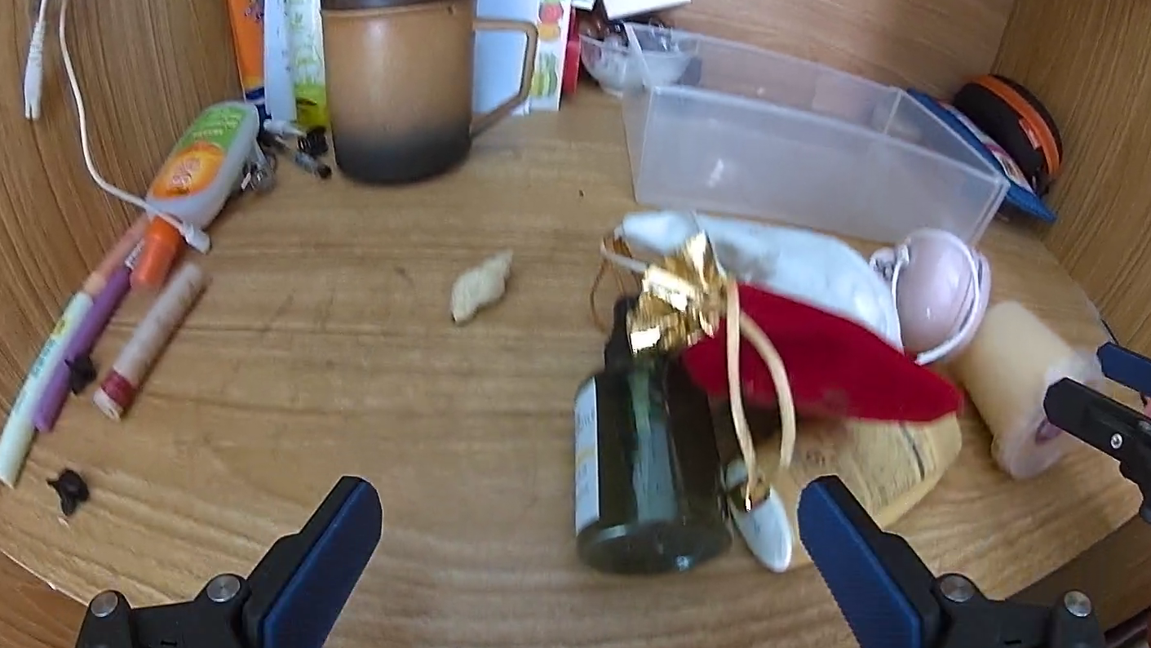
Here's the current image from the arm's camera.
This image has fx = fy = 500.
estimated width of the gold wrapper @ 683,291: 2.7 cm
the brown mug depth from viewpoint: 19.9 cm
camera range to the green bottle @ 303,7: 23.7 cm
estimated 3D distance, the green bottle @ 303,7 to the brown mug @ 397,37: 12.6 cm
